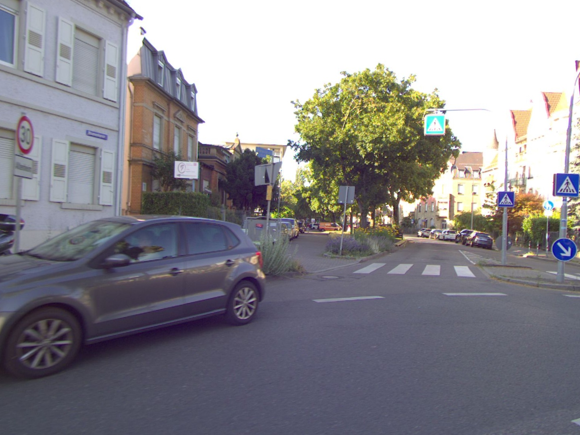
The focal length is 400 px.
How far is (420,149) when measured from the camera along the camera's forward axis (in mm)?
23928

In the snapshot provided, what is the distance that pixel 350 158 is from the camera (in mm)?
25215

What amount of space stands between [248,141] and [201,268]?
74994mm

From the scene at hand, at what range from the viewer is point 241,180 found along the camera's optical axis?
31326 millimetres

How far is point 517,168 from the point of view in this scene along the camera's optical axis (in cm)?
5497

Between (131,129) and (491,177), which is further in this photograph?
(491,177)

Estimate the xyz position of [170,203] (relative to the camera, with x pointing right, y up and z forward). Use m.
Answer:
(-5.53, 0.61, 18.40)

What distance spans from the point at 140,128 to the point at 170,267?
17.4 metres

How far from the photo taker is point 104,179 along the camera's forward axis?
13.9 metres

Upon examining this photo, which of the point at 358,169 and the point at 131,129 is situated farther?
the point at 358,169

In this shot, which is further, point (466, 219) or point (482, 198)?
point (482, 198)

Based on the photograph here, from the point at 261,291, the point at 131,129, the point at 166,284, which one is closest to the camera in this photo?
the point at 166,284

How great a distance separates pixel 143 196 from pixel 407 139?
14982 millimetres

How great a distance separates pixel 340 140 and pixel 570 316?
1866cm

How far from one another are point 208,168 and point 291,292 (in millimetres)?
23011

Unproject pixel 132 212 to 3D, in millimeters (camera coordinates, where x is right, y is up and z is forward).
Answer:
(-7944, 259, 20000)

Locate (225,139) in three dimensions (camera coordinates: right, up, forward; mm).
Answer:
(-12622, 14561, 77674)

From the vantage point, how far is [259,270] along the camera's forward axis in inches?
225

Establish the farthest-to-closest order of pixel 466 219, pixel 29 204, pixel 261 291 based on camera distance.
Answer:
pixel 466 219 > pixel 29 204 > pixel 261 291

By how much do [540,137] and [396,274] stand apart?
4703 centimetres

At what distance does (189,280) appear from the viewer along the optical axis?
15.5 ft

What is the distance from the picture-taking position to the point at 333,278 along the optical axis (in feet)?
35.9

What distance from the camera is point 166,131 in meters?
23.1
